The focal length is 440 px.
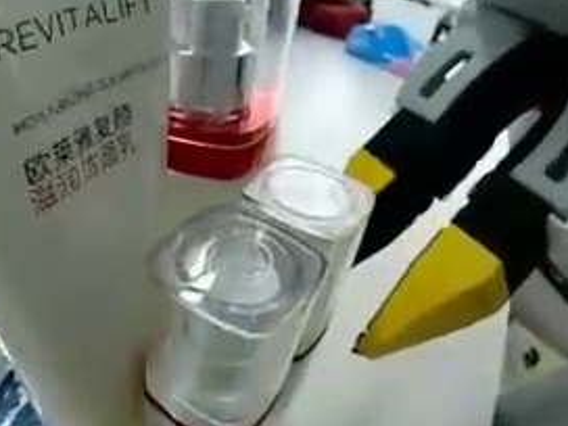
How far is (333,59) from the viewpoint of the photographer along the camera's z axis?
2.290ft

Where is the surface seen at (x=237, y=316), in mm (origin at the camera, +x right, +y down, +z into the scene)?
(-7, 16, 67)

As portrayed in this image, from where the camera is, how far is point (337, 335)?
228mm

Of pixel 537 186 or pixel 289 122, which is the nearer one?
pixel 537 186

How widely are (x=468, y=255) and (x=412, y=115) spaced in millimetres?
55

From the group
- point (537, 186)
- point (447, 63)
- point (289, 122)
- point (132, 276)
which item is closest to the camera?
point (132, 276)

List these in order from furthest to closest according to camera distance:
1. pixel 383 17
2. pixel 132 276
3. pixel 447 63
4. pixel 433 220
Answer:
1. pixel 383 17
2. pixel 433 220
3. pixel 447 63
4. pixel 132 276

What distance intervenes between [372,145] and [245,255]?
0.286ft

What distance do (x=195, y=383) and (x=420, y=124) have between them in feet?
0.359

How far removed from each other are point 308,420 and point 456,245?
4.50 inches

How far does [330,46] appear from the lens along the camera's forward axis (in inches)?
30.56

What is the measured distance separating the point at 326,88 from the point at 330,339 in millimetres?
402

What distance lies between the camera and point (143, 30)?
66mm

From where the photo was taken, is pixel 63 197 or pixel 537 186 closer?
pixel 63 197

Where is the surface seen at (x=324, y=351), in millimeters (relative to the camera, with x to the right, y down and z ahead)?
(22, 69, 217)

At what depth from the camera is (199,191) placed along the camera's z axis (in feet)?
0.333

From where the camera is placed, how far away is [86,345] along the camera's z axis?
0.076m

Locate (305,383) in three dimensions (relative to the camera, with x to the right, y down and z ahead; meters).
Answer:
(0.012, 0.079, 0.199)

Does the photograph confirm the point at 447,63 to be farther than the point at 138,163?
Yes

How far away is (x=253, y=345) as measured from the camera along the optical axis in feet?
0.230

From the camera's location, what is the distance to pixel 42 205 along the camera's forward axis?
5.5cm

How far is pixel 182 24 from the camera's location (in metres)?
0.089

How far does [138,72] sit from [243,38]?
0.036 m
